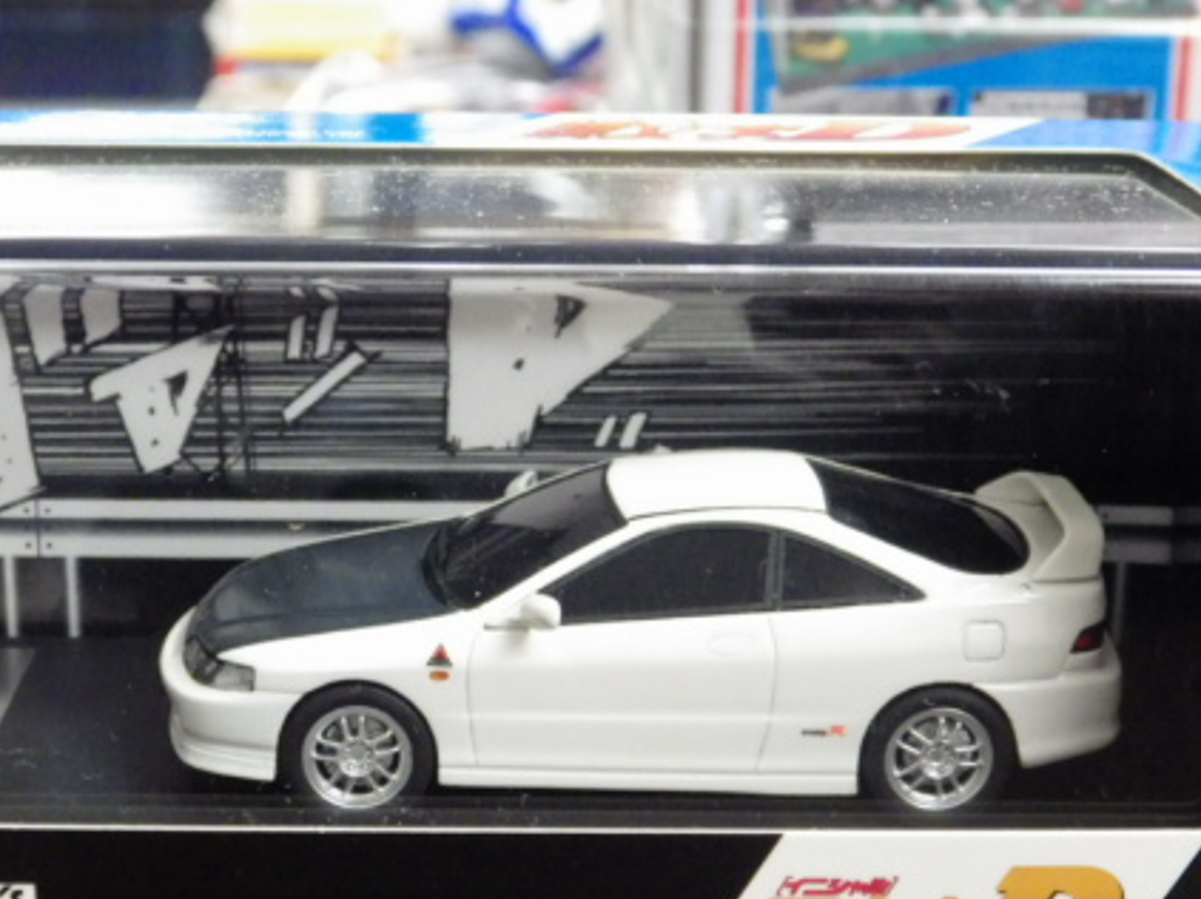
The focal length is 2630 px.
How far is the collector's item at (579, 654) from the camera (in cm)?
28.6
